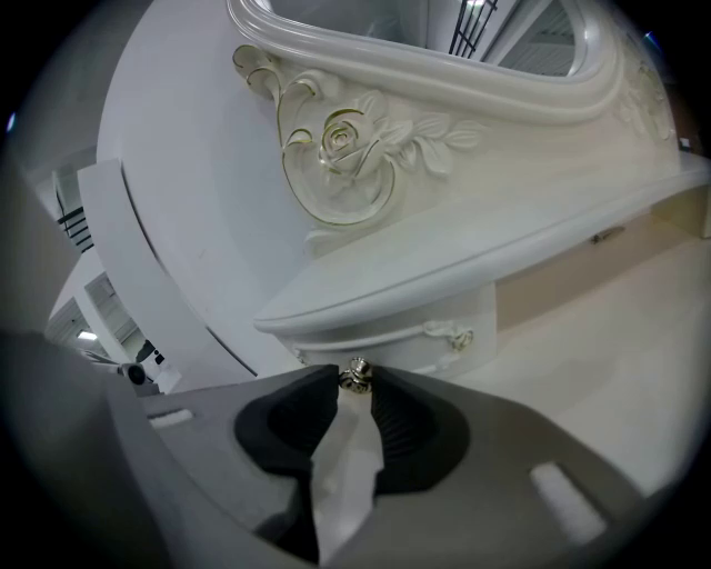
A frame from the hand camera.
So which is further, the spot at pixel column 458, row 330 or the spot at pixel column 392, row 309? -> the spot at pixel column 458, row 330
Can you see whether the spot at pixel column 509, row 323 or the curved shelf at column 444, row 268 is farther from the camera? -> the spot at pixel column 509, row 323
